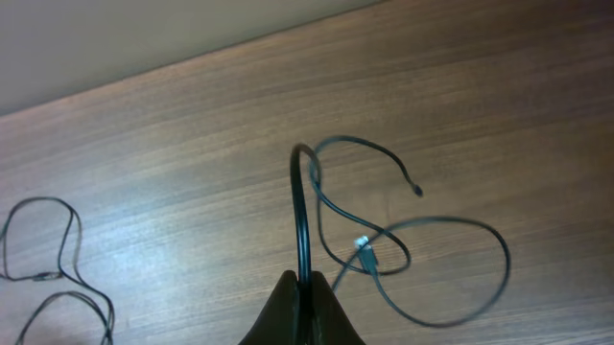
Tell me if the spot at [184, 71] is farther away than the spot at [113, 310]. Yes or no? yes
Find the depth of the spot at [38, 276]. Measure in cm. 45.0
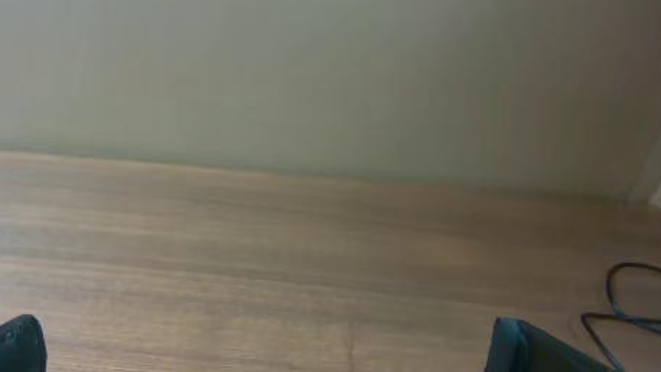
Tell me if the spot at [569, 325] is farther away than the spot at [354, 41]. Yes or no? no
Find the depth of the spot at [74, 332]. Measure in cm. 33.4
